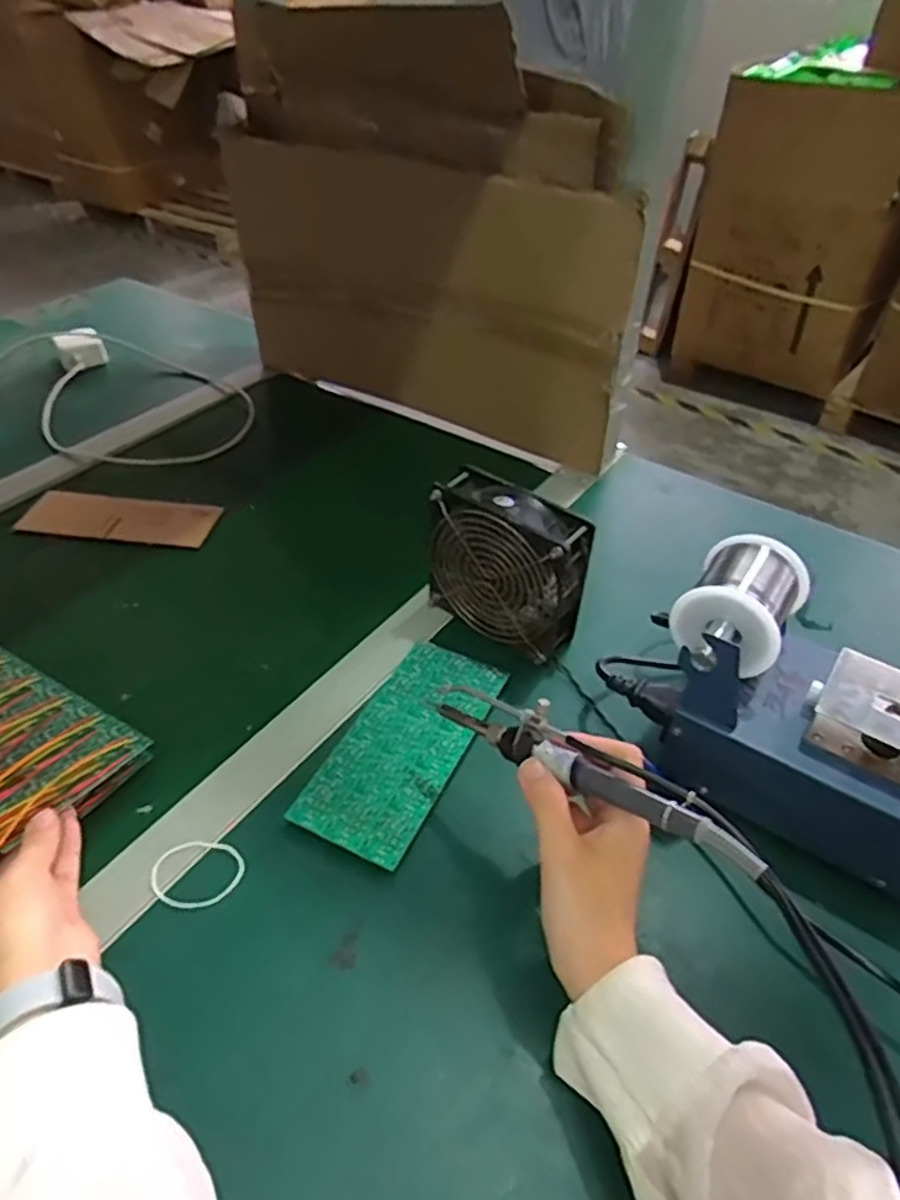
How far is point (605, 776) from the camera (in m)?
0.38
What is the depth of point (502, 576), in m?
0.55
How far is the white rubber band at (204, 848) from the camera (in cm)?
44.8
